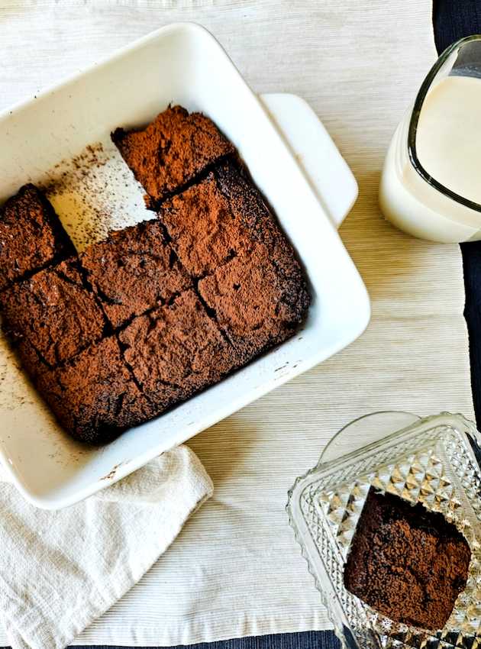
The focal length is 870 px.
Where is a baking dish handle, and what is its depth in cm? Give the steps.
Location: (314, 153)
Endpoints: (278, 93), (348, 212)
Apparent size = sqrt((348 - 278)^2 + (212 - 93)^2) = 138 px
Physical size: about 8.3 cm
Depth = focal length * physical size / apparent size = 870 * 8.3 / 138 = 52.3 cm
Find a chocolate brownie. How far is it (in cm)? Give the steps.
Location: (406, 561)
Endpoints: (366, 498), (446, 621)
Apparent size = sqrt((446 - 366)^2 + (621 - 498)^2) = 147 px
Physical size: about 8.6 cm
Depth = focal length * physical size / apparent size = 870 * 8.6 / 147 = 50.9 cm
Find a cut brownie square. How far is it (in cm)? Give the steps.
Location: (222, 222)
Endpoints: (158, 213), (283, 234)
Apparent size = sqrt((283 - 158)^2 + (234 - 213)^2) = 127 px
Physical size: about 8.0 cm
Depth = focal length * physical size / apparent size = 870 * 8.0 / 127 = 54.8 cm
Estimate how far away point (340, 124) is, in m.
0.591
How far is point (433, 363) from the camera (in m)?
0.585
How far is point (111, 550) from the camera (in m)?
0.560
